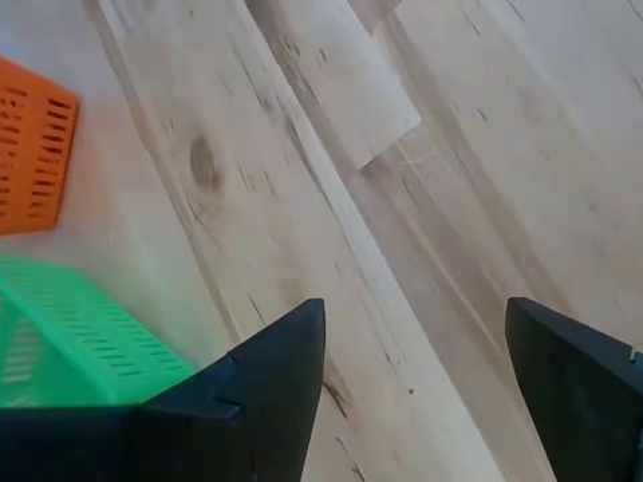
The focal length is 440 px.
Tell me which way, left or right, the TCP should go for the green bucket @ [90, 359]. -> For the green bucket @ [90, 359], it's left.
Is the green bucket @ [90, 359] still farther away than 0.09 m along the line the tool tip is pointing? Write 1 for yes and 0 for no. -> 0
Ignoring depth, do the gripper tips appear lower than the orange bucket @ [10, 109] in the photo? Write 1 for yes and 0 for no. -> 1.
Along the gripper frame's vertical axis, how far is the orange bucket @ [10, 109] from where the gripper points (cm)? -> Go 4.2 cm up.
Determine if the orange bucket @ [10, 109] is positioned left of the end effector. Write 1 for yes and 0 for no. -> 1
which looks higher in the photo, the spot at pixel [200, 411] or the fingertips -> The fingertips are higher in the photo.
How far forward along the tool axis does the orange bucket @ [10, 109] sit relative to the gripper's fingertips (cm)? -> 15.4 cm or so.
